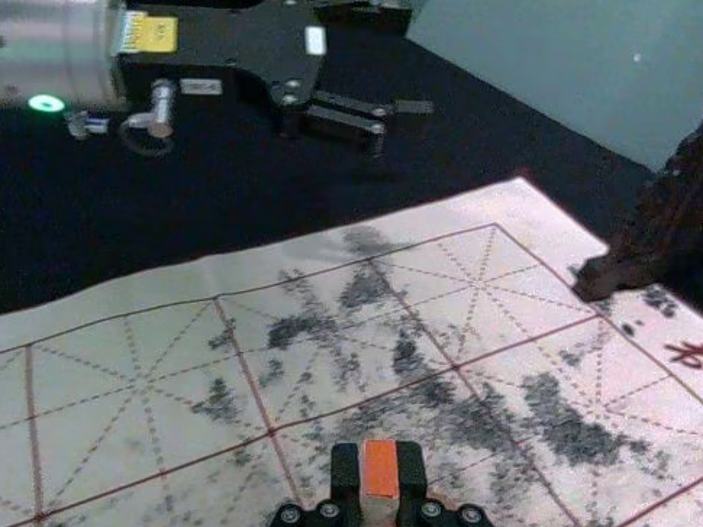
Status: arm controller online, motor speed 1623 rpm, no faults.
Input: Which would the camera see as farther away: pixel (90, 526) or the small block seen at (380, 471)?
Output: Pixel (90, 526).
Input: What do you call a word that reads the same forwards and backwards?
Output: A palindrome
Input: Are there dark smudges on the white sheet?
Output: Yes, the white sheet has dark smudges on it.
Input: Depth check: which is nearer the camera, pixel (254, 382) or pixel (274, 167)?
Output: Pixel (254, 382).
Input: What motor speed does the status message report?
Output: 1623 rpm
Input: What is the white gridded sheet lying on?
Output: The white gridded sheet is lying on a black surface.
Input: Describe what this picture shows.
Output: A white sheet with a red grid and dark smudges lies on a black surface, with a robot arm and gripper above it and an orange-topped piece at the bottom edge.
